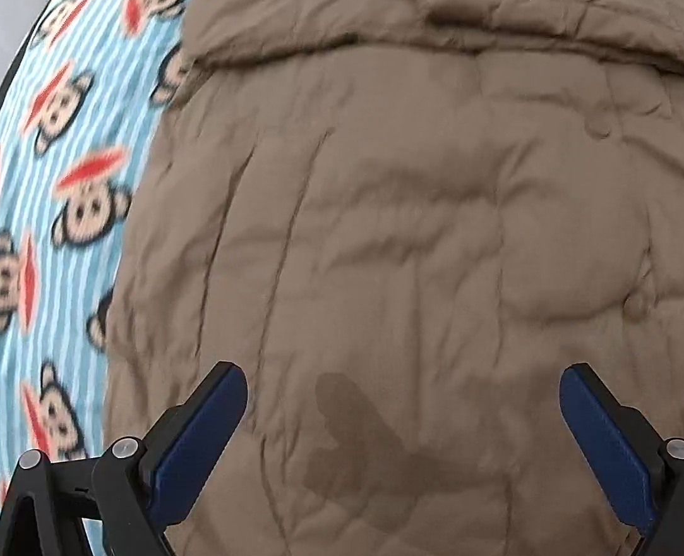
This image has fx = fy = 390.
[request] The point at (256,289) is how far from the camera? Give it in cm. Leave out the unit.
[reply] 18.2
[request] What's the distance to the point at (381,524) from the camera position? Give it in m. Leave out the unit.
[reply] 0.149
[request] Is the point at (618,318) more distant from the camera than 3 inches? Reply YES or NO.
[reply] YES
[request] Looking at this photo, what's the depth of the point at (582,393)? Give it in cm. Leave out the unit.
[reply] 8.5
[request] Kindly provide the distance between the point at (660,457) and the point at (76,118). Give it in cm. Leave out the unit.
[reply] 38.0
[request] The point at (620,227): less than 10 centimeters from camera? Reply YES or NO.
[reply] NO
